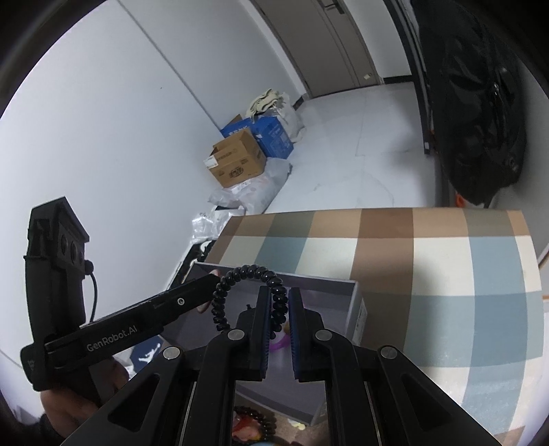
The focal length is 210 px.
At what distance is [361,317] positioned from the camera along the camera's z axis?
0.473ft

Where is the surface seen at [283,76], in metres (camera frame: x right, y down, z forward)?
(0.032, -1.695, 1.739)

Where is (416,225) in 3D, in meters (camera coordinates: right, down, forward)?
(0.145, -0.013, 0.190)

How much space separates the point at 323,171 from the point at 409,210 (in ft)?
2.99

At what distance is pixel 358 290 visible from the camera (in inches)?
4.97

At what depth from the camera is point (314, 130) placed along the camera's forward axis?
56.18 inches

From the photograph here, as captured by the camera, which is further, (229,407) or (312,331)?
(312,331)

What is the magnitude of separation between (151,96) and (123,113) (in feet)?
0.63

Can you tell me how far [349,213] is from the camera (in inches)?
9.77

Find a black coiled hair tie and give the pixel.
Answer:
[247, 273]

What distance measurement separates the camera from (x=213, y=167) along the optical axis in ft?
3.40

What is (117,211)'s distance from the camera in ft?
2.40

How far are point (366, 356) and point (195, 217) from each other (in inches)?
44.78

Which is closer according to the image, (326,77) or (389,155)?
(389,155)

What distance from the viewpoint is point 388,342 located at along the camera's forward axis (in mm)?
141

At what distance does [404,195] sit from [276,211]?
592 millimetres

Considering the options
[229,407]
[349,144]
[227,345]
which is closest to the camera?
[229,407]

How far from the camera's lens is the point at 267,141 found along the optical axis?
1.14m
